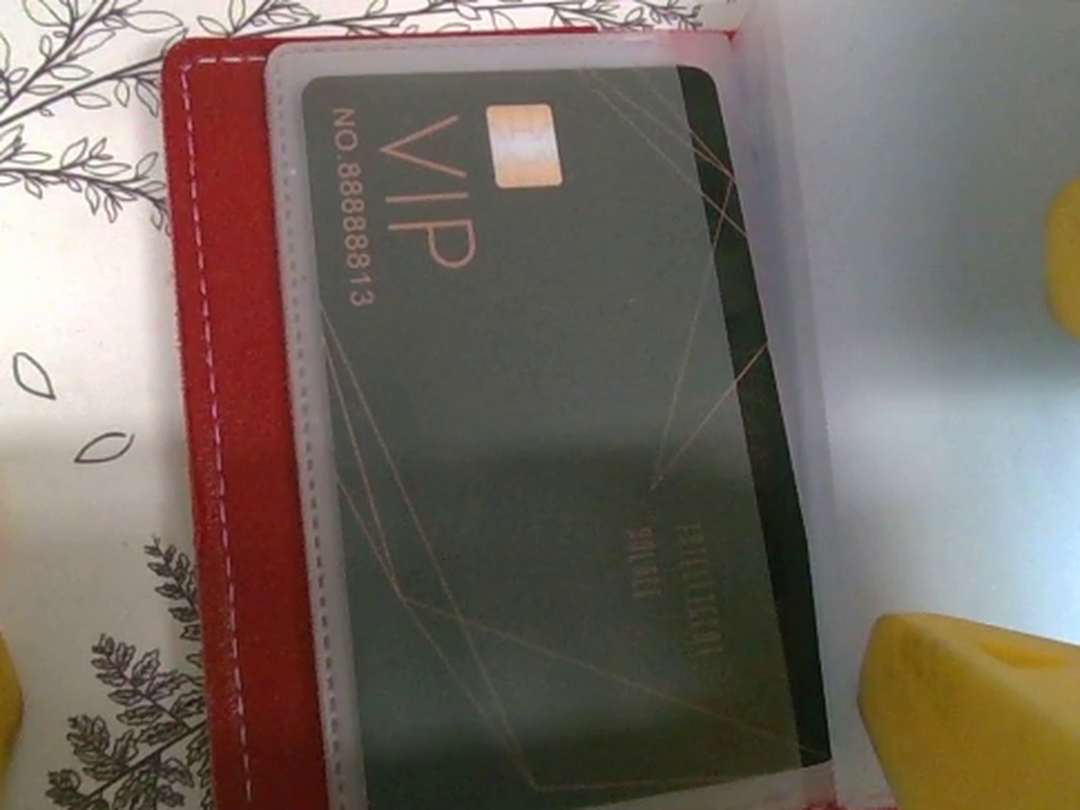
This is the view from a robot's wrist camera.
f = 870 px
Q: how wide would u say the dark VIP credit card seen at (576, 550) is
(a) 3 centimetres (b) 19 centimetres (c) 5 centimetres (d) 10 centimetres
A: (c) 5 centimetres
